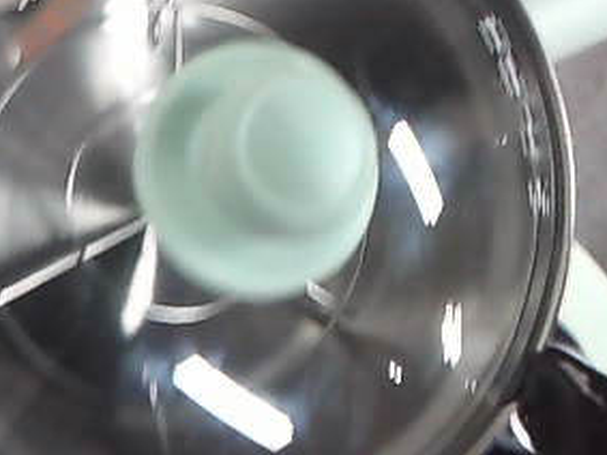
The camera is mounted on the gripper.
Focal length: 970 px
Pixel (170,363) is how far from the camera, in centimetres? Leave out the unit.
24
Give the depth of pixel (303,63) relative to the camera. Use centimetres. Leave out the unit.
17
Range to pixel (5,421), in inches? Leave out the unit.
8
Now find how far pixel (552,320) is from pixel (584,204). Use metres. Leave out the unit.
0.19
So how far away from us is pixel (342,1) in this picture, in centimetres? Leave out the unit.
24
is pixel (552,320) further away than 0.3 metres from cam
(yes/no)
no
